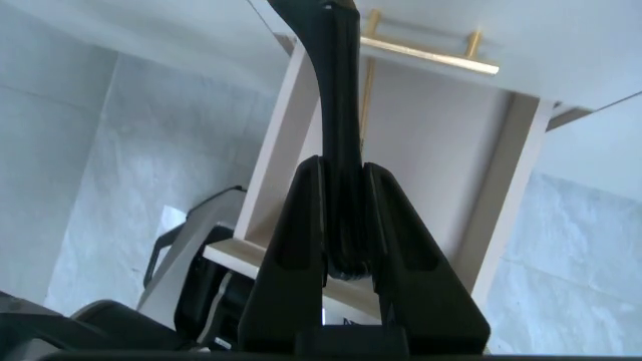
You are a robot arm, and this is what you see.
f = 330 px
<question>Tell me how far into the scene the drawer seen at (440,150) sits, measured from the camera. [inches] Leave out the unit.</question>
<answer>20.5</answer>
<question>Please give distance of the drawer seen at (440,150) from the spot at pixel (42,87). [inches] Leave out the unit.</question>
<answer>43.2</answer>
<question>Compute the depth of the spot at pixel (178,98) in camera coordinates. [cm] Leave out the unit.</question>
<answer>105.2</answer>
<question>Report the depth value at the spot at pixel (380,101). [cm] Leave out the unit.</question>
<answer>54.1</answer>
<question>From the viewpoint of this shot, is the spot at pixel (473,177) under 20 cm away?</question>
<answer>no</answer>
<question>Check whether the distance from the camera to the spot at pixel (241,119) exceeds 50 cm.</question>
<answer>yes</answer>
